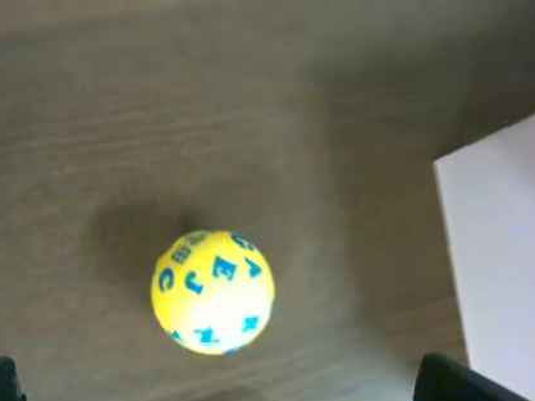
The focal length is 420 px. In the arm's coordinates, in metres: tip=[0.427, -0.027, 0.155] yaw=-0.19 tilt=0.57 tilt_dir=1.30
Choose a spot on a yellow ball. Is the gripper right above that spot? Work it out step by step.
Yellow ball: at (211, 287)
Where the gripper would land: (209, 327)
Offset right in the image: about 0.002 m
Offset up in the image: about 0.019 m
Image right, in the arm's axes = (cos(yaw), sin(yaw)) = (cos(-0.19), sin(-0.19)) = (0.982, -0.189)
Image up, in the arm's axes = (-sin(yaw), cos(yaw)) = (0.189, 0.982)
Move = offset right * image right + offset up * image up = 0.002 * (0.982, -0.189) + 0.019 * (0.189, 0.982) = (0.006, 0.018) m
Target = tip + move = (0.427, -0.027) + (0.006, 0.018) = (0.433, -0.009) m
Length of the move = sqrt(0.006^2 + 0.018^2) = 0.019 m
Lined up (within 0.02 m)? 0.019 < 0.02, so yes
